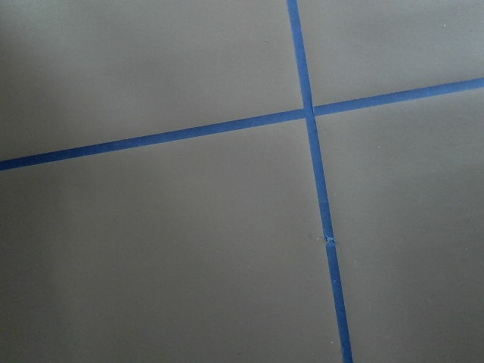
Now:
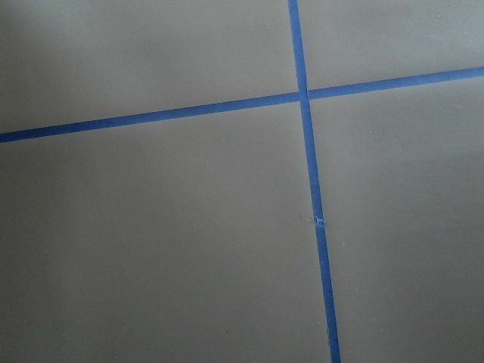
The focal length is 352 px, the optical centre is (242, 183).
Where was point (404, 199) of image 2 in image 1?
[415, 214]
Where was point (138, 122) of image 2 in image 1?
[139, 145]
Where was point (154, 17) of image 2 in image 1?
[152, 36]
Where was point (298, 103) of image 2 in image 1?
[303, 120]
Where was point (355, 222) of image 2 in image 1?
[366, 239]
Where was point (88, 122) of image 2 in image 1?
[88, 147]
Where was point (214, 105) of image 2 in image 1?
[217, 125]
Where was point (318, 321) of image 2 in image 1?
[332, 341]
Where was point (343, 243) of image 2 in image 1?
[354, 261]
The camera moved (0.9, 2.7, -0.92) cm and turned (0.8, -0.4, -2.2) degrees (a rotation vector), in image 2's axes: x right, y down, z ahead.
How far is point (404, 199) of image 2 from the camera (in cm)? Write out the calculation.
Same point in image 1: (415, 214)
Lens distortion: small
Corrected for the turn = (415, 214) rotated by (-0.8, 0.4, 2.2) degrees = (417, 226)
Parallax in y = 226 − 199 = 27 px
Pixels from centre = 226 − 183 = 43 px
Depth = (focal length × move down − pixels from centre × move ahead) / parallax = (352 × 2.7 − 43 × (-0.92)) / 27 = (950.4 − (-39.56)) / 27 = 989.96 / 27 = 36.7 cm
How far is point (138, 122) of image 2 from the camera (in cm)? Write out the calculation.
Same point in image 1: (139, 145)
Lens distortion: small
Corrected for the turn = (139, 145) rotated by (-0.8, 0.4, 2.2) degrees = (143, 146)
Parallax in y = 146 − 122 = 24 px
Pixels from centre = 146 − 183 = -37 px
Depth = (focal length × move down − pixels from centre × move ahead) / parallax = (352 × 2.7 − (-37) × (-0.92)) / 24 = (950.4 − 34.04) / 24 = 916.36 / 24 = 38.2 cm
